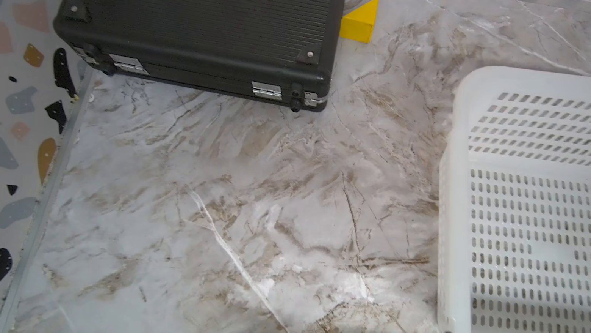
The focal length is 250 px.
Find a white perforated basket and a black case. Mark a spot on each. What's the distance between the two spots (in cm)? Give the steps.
White perforated basket: pixel (563, 169), depth ≈ 31.0 cm
Black case: pixel (228, 31), depth ≈ 27.3 cm
Difference in the image plane ≈ 41.8 cm
Depth difference = 31.0 - 27.3 = 3.7 cm
Straight-line distance = sqrt(difference in the image plane^2 + depth difference^2) = sqrt(41.8^2 + 3.7^2) = 42.0 cm
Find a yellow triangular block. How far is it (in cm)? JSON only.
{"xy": [357, 23], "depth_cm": 32.5}
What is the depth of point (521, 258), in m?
0.29
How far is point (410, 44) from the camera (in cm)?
35.1
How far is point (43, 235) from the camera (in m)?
0.28
